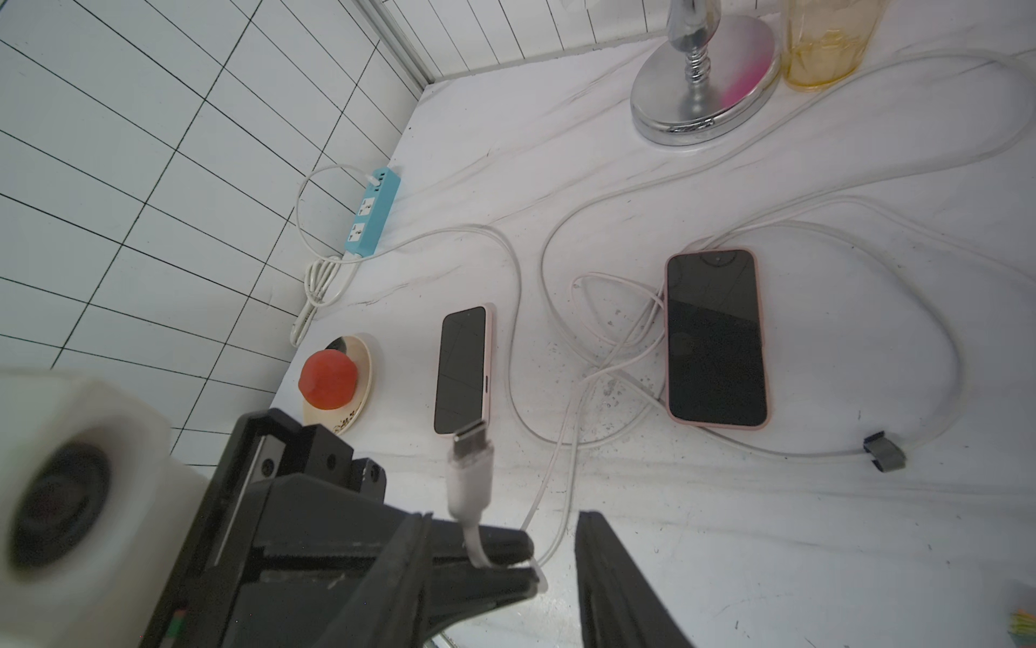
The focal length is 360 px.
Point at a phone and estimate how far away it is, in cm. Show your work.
Pixel: (714, 320)
Edge pixels: (708, 251), (719, 427)
Apparent size = √((719 − 708)² + (427 − 251)²) = 176 px
Real size ≈ 14.9 cm
Distance from the camera = focal length × real size / apparent size = 360 × 14.9 / 176 = 30.5 cm
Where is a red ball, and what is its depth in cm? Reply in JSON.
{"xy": [329, 376], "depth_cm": 50.8}
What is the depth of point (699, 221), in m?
0.369
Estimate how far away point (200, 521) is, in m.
0.108
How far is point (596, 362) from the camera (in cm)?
36.7
